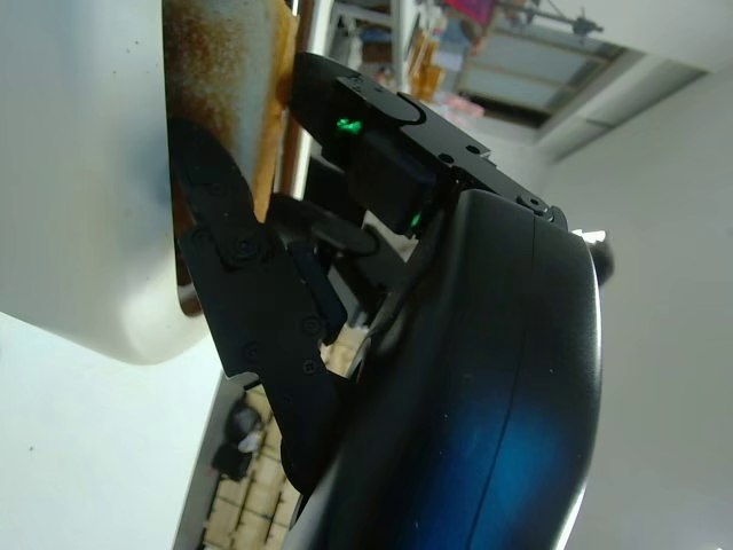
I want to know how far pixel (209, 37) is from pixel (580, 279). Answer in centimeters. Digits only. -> 11
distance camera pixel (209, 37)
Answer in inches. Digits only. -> 4
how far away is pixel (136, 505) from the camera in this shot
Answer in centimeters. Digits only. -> 45
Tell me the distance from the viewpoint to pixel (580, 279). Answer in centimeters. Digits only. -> 7
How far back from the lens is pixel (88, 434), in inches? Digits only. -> 13
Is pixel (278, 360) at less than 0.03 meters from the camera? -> no
